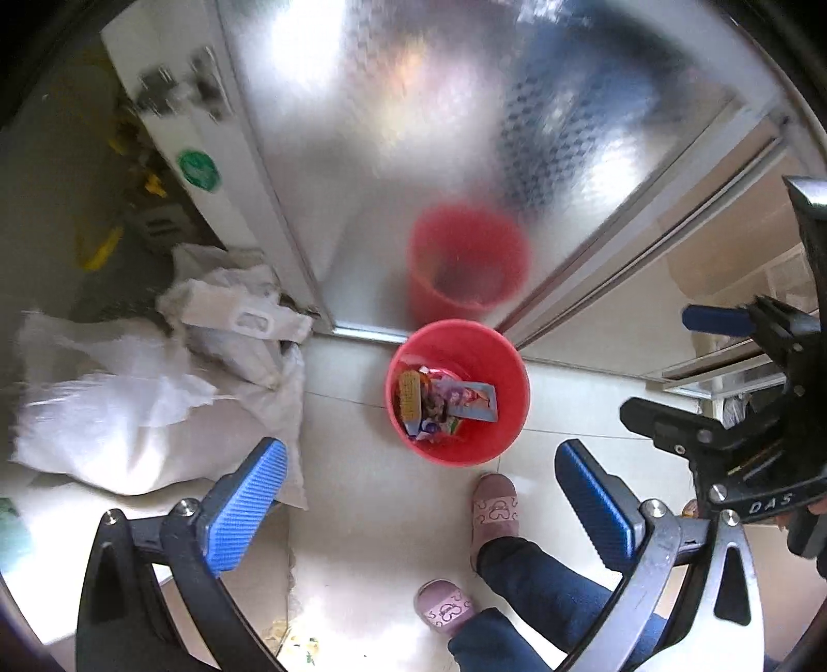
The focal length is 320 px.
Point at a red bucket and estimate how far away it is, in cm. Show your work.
Pixel: (469, 257)
Opposite edges: (408, 264), (530, 261)
Size in pixels = sqrt((530 - 408)^2 + (264 - 261)^2) = 122 px
Actual size ≈ 14.2 cm
Depth = focal length * actual size / size in pixels = 320 * 14.2 / 122 = 37.2 cm
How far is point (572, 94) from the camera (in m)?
0.128
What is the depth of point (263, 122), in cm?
16.8
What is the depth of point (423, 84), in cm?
14.2
